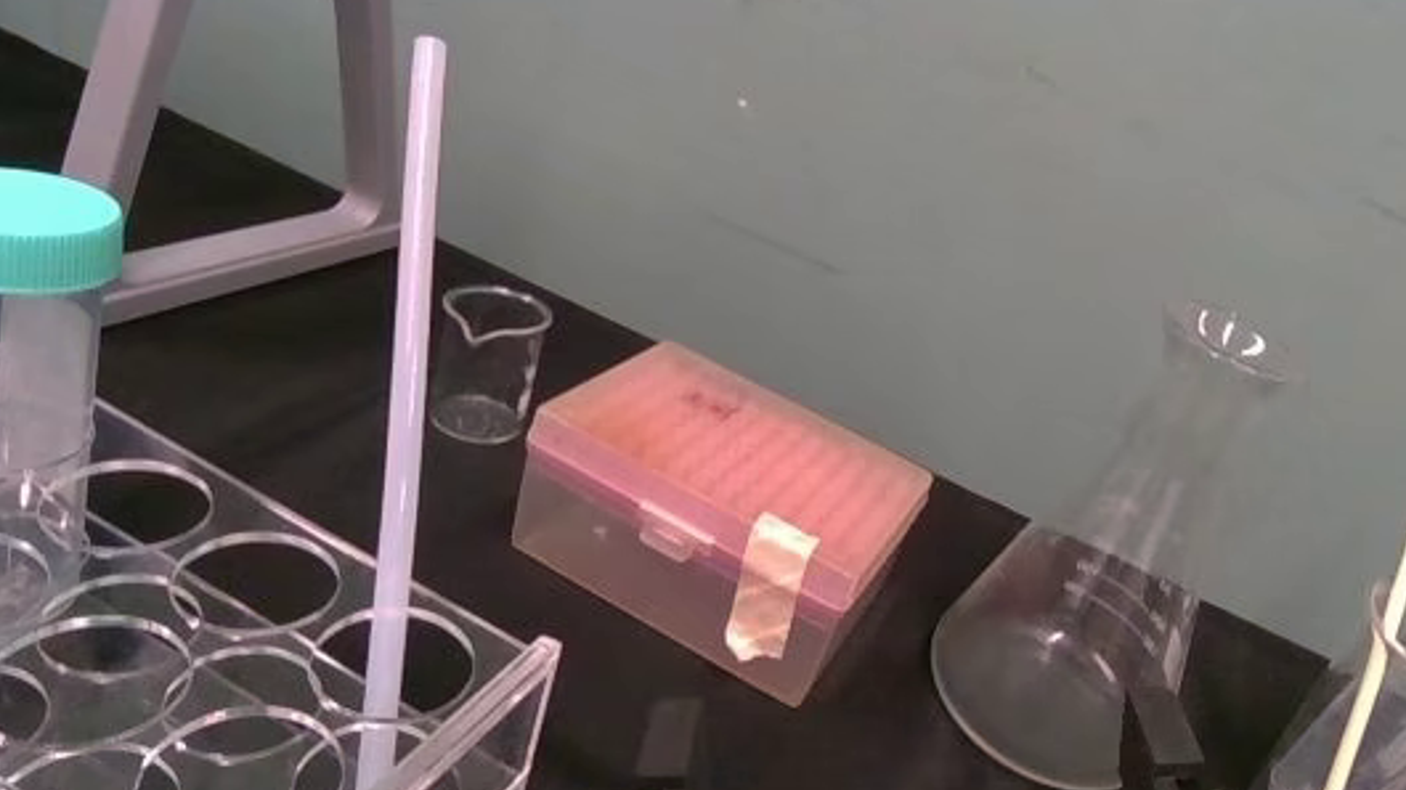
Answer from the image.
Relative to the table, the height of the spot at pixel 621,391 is 5 cm.
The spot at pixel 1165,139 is 13 cm above the table.
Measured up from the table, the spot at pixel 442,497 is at 0 cm.
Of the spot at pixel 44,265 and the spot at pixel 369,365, the spot at pixel 369,365 is lower.
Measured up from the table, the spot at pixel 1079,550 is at 7 cm.
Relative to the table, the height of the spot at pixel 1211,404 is 13 cm.
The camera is 24 cm above the table.
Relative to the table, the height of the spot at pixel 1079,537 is 8 cm.
